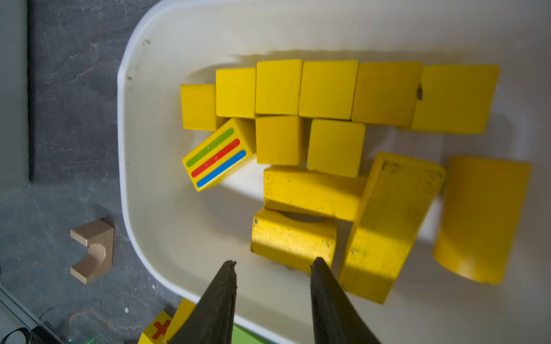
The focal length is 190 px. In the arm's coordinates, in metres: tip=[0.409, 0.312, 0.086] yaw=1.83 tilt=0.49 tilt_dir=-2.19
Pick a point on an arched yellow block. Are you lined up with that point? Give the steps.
Arched yellow block: pixel (293, 238)
Where the gripper would land: (291, 238)
Error right in the picture ≈ 0.002 m
Error up in the picture ≈ 0.000 m
Picture right, in the arm's axes = (cos(yaw), sin(yaw)) = (cos(1.83), sin(1.83)) = (-0.256, 0.967)
Picture up, in the arm's axes = (-sin(yaw), cos(yaw)) = (-0.967, -0.256)
Move = error right × picture right + error up × picture up = 0.002 × (-0.256, 0.967) + 0.000 × (-0.967, -0.256) = (-0.001, 0.002) m
Target = tip + move = (0.409, 0.312) + (-0.001, 0.002) = (0.408, 0.314) m
Length of the move = √((-0.001)² + 0.002²) = 0.002 m
Lined up (within 0.02 m)? 0.002 < 0.02, so yes
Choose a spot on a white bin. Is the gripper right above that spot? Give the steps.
White bin: pixel (125, 149)
Where the gripper would land: (291, 238)
Error right in the picture ≈ -0.111 m
Error up in the picture ≈ 0.056 m
Picture right, in the arm's axes = (cos(yaw), sin(yaw)) = (cos(1.83), sin(1.83)) = (-0.256, 0.967)
Picture up, in the arm's axes = (-sin(yaw), cos(yaw)) = (-0.967, -0.256)
Move = error right × picture right + error up × picture up = -0.111 × (-0.256, 0.967) + 0.056 × (-0.967, -0.256) = (-0.026, -0.122) m
Target = tip + move = (0.409, 0.312) + (-0.026, -0.122) = (0.383, 0.190) m
Length of the move = √((-0.026)² + (-0.122)²) = 0.125 m
Lined up (within 0.02 m)? 0.125 ≥ 0.02, so no
